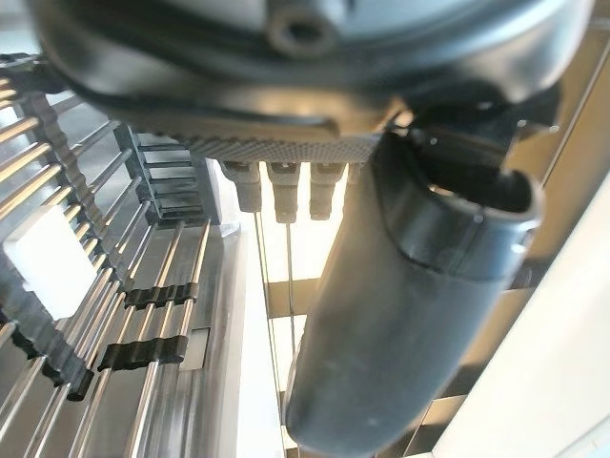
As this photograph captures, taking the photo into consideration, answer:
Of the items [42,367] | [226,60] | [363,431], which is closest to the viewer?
[226,60]

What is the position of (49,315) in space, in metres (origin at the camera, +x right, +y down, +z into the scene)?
(-0.167, 0.045, 0.182)

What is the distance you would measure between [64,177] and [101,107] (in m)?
0.199

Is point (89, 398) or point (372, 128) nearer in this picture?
point (372, 128)

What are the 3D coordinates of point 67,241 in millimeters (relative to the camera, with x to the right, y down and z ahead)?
(-163, 0, 190)

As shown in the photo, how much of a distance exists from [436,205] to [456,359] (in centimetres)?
3.4

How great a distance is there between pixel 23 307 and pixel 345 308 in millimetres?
201

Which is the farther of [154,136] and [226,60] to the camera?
[154,136]

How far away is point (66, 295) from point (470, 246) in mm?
239

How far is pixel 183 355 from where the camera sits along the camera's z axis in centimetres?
24.0

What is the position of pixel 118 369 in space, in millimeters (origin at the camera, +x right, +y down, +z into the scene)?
(-155, 99, 230)

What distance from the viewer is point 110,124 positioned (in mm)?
293

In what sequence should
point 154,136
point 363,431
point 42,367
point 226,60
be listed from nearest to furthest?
point 226,60 < point 363,431 < point 42,367 < point 154,136

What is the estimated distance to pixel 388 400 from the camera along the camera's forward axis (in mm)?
69

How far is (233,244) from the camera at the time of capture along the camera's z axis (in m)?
0.424

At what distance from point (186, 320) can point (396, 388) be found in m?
0.245

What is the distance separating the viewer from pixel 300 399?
8.0 cm

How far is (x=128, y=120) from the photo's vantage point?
0.218 feet

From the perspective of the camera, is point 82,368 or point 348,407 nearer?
point 348,407

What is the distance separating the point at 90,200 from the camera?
23.7cm

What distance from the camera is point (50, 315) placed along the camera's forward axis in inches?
7.22

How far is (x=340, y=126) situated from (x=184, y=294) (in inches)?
10.83

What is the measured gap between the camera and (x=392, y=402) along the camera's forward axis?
0.225 feet
